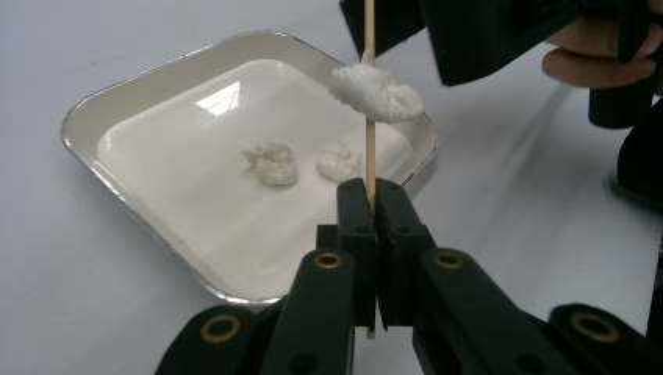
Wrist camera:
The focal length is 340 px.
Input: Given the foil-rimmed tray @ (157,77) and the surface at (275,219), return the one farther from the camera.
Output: foil-rimmed tray @ (157,77)
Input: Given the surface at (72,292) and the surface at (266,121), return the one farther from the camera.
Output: surface at (266,121)
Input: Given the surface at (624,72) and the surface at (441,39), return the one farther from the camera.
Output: surface at (624,72)
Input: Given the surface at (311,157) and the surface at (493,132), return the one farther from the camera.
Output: surface at (493,132)
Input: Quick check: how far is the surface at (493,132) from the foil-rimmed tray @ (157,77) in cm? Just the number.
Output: 21.3
